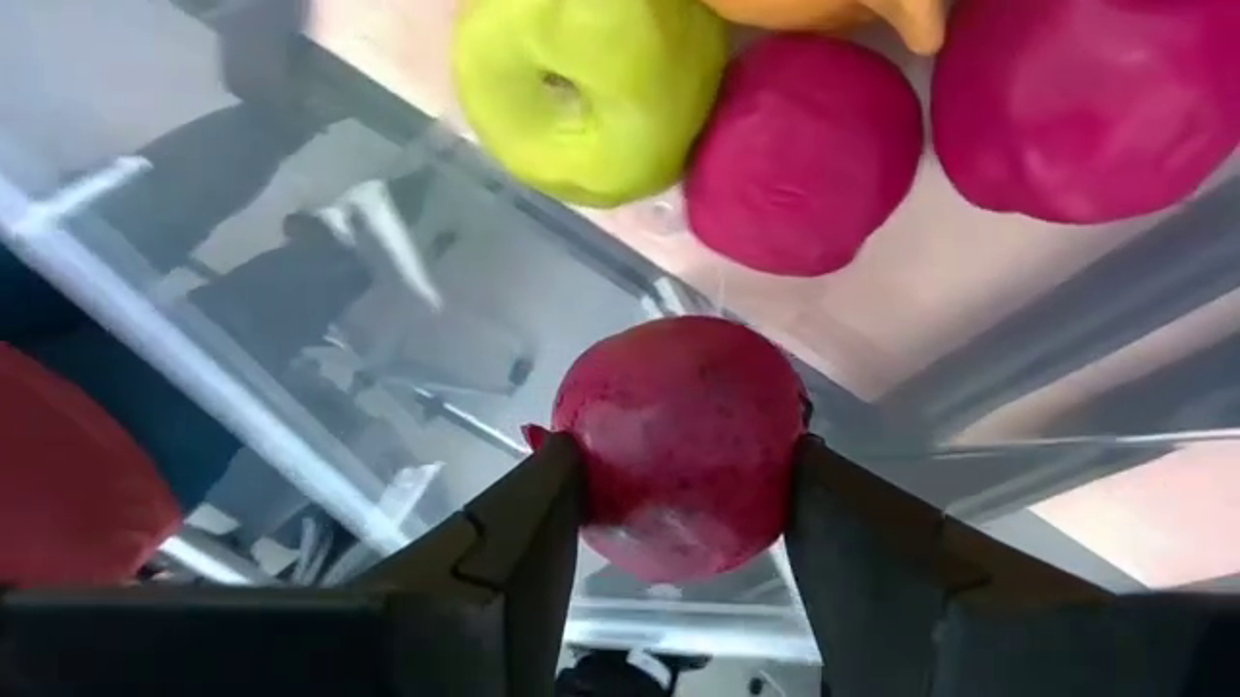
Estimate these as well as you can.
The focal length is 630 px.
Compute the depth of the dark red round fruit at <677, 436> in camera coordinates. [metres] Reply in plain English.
Measured from the camera, the dark red round fruit at <677, 436> is 0.091 m away.
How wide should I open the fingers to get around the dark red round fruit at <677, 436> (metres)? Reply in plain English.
The dark red round fruit at <677, 436> measures 0.036 m across.
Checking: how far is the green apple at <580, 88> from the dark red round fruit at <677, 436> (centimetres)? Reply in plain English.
The vector from the green apple at <580, 88> to the dark red round fruit at <677, 436> has a length of 9.1 cm.
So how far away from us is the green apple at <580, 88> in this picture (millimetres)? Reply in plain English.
The camera sees the green apple at <580, 88> at a depth of 143 mm.
